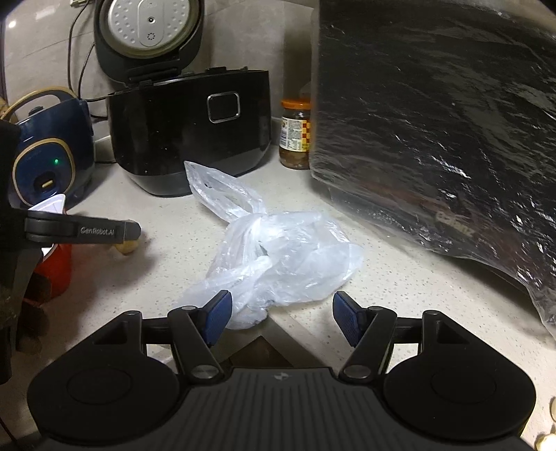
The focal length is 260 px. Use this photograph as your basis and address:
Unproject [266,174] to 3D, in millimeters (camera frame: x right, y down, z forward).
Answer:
(-27, -102, 431)

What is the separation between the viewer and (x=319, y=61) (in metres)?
0.248

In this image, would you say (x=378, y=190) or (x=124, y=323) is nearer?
(x=124, y=323)

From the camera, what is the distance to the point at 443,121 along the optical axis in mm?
181

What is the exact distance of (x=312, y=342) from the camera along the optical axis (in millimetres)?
193

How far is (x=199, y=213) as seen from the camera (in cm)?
33.8

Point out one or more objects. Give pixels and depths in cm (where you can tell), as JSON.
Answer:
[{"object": "knotted clear plastic bag", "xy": [278, 257]}, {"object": "foil-wrapped appliance", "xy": [445, 115], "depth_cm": 17.6}]

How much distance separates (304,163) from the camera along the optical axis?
436 millimetres

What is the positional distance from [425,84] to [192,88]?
268 mm

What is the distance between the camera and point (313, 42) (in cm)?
24.4

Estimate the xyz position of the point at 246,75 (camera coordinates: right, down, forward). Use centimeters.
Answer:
(-5.2, -22.8, 32.1)

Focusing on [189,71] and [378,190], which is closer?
[378,190]

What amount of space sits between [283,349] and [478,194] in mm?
221

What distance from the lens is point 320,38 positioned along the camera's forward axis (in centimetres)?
23.0

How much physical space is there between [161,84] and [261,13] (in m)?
0.335

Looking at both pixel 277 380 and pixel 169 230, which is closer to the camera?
pixel 277 380

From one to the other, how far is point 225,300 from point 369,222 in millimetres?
246

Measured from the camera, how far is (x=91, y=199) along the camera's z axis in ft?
1.245
